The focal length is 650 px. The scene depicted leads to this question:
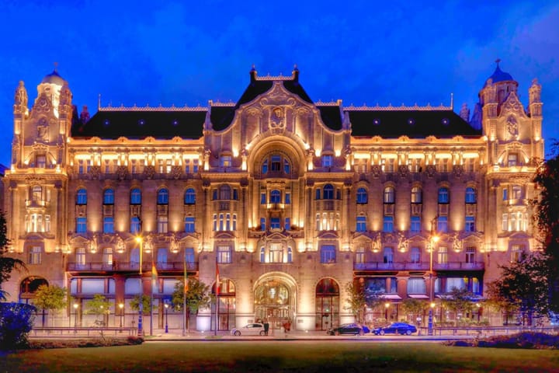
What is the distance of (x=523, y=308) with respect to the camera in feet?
189

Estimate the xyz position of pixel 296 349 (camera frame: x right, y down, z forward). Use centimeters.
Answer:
(139, 1355, 5381)

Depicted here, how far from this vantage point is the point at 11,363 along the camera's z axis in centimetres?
4416

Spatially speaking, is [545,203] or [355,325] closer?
[545,203]

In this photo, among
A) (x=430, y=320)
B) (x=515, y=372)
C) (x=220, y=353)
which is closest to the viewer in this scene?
(x=515, y=372)

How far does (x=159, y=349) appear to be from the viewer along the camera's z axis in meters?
53.6

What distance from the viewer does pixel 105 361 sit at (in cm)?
4519

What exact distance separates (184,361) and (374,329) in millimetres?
35765

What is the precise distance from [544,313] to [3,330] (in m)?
44.5

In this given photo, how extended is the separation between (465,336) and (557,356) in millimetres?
23127

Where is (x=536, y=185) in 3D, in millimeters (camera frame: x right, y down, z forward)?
(22198, -101, 55875)

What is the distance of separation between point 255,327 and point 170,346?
23950 millimetres

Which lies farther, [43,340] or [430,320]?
[430,320]

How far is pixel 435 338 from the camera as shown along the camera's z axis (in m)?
66.8

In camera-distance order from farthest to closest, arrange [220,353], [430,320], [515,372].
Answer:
[430,320] → [220,353] → [515,372]

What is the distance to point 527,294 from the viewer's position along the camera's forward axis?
55594mm

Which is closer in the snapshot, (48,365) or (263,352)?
(48,365)

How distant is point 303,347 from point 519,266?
2039 cm

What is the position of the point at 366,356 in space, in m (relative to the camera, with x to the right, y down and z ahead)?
(6.49, 12.72, 48.44)

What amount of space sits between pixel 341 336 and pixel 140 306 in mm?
23844

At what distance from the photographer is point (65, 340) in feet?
188

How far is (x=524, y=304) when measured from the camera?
56750 mm

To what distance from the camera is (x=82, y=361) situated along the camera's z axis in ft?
148
